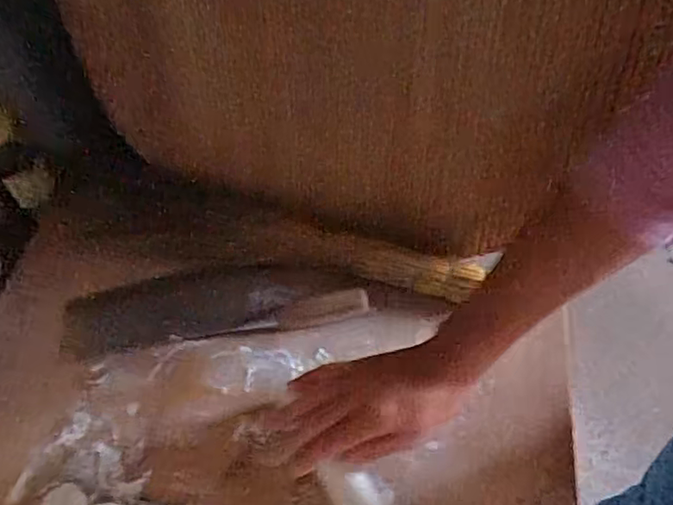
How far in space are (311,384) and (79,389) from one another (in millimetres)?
216

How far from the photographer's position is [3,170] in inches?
23.88

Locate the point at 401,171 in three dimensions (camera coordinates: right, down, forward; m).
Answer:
(0.066, -0.083, 0.616)

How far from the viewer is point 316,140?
1.978ft

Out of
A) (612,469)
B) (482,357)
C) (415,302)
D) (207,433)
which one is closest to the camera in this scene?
(482,357)

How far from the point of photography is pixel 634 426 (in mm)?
1347

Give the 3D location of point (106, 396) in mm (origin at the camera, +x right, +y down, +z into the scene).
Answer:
(-209, 131, 549)

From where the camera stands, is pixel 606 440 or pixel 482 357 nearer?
pixel 482 357

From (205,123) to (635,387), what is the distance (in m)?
1.190

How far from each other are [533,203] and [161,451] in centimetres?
43.0

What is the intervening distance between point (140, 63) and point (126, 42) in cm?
2.2

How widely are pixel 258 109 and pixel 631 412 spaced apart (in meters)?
1.173

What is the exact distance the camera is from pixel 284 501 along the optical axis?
1.666ft

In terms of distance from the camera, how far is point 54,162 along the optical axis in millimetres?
621

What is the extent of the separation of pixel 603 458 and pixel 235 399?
1.067m

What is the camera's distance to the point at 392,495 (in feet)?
1.694

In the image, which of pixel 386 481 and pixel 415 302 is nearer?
pixel 386 481

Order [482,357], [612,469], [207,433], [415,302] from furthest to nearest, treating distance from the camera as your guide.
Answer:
[612,469] → [415,302] → [207,433] → [482,357]

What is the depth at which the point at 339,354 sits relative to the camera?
1.924 ft

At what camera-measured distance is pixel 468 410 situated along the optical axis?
0.562 m

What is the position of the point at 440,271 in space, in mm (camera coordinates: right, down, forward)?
(106, 19, 615)

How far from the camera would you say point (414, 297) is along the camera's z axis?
0.604 meters
